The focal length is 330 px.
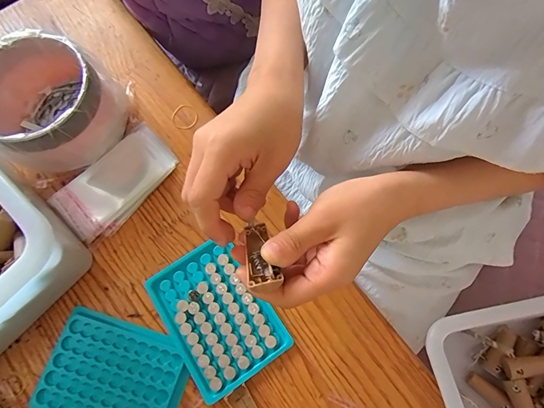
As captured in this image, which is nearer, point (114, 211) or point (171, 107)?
point (114, 211)

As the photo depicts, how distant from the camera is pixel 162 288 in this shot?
13.74 inches

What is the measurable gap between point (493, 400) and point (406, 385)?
5.35 inches

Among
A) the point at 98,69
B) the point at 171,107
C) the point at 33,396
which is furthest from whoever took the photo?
the point at 171,107

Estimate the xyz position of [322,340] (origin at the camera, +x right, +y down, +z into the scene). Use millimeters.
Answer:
(50, 134, 327)

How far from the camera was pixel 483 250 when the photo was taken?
0.338 meters

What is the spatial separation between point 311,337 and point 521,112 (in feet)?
0.843

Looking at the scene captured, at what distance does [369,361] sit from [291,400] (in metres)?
0.083

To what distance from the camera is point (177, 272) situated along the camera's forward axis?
1.151 ft

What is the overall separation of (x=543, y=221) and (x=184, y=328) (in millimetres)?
459

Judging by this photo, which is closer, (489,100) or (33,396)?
(489,100)

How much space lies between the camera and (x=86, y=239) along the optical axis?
36.7 cm

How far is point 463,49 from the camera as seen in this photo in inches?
7.16

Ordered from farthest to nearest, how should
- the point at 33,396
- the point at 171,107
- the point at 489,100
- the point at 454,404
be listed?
the point at 171,107
the point at 33,396
the point at 454,404
the point at 489,100

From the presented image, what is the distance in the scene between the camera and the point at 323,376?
32.0cm

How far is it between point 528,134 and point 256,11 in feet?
1.208

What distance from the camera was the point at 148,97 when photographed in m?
0.415

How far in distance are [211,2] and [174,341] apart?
0.380 m

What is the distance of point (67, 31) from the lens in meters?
0.452

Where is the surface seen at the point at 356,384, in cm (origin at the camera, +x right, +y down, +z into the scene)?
(8.1, 17.0, 31.4)

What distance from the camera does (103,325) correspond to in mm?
341

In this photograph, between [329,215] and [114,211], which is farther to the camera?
[114,211]

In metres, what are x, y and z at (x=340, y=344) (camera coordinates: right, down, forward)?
(0.068, 0.137, 0.326)
